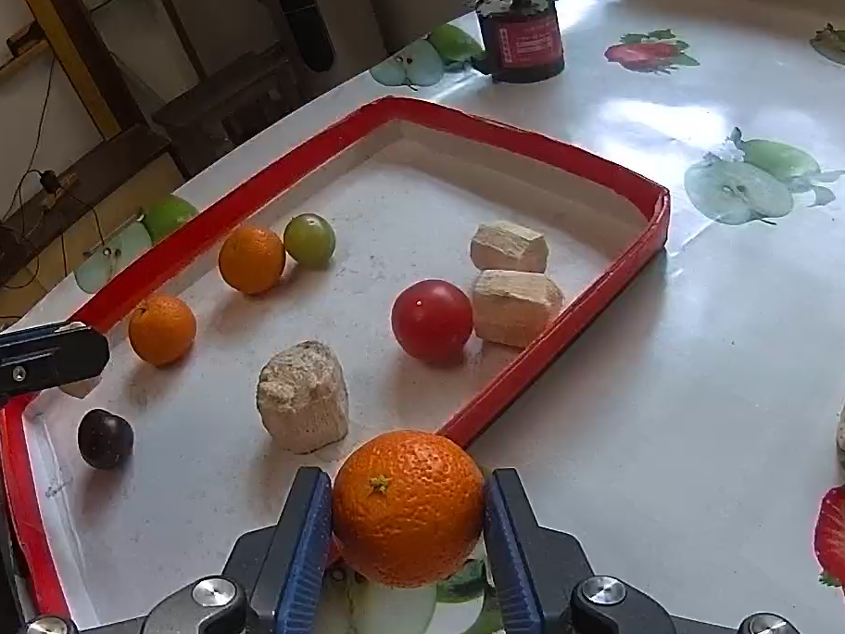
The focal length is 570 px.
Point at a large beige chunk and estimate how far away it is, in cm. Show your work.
Location: (303, 386)
Opposite edges: (285, 349), (321, 446)
Apparent size = sqrt((321 - 285)^2 + (446 - 349)^2) = 103 px
Physical size ≈ 3.9 cm
Distance = focal length * physical size / apparent size = 570 * 3.9 / 103 = 21.6 cm
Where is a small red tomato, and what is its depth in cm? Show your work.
Location: (432, 311)
Opposite edges: (413, 357), (450, 283)
Apparent size = sqrt((450 - 413)^2 + (357 - 283)^2) = 83 px
Physical size ≈ 3.1 cm
Distance = focal length * physical size / apparent size = 570 * 3.1 / 83 = 21.3 cm
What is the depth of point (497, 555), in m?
0.102
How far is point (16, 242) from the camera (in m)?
1.538
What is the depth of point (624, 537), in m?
0.166
